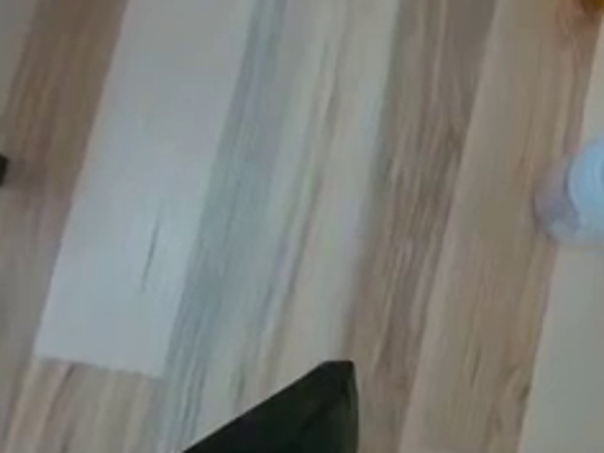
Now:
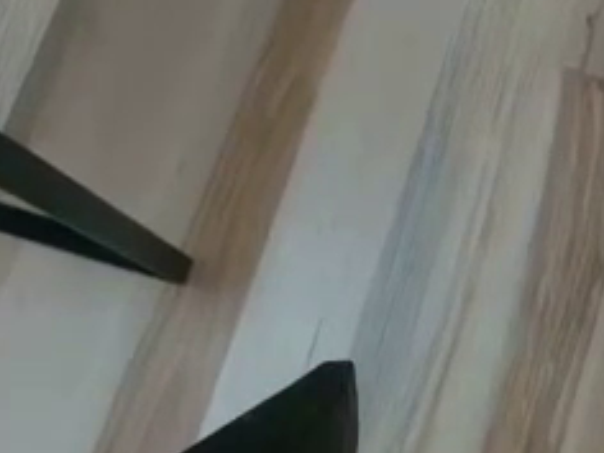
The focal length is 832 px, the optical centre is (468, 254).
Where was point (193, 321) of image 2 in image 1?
[14, 226]
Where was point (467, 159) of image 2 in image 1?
[306, 35]
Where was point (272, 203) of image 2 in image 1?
[93, 91]
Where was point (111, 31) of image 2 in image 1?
out of view
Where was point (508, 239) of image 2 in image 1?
[356, 118]
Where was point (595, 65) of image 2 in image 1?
out of view
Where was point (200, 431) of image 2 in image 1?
[34, 342]
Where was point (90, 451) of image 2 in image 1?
out of view
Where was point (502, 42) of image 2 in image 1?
out of view
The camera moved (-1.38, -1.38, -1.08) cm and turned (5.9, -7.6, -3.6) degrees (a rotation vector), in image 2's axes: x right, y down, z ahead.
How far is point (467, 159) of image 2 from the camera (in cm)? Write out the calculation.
In image 1: (306, 35)
Lens distortion: small
Without the rotation = (306, 35) rotated by (-5.9, 7.6, 3.6) degrees = (431, 121)
Shift in y = 121 − 159 = -38 px
Pixels from centre = 121 − 254 = -133 px
Depth = (focal length × move down − pixels from centre × move ahead) ÷ shift = (832 × (-1.38) − (-133) × (-1.08)) ÷ (-38) = (-1148.16 − 143.64) ÷ (-38) = -1291.8 ÷ (-38) = 34.0 cm
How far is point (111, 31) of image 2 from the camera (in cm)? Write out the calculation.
In image 1: out of view, so can't triangulate
Depth by eye ≈ 33.4 cm
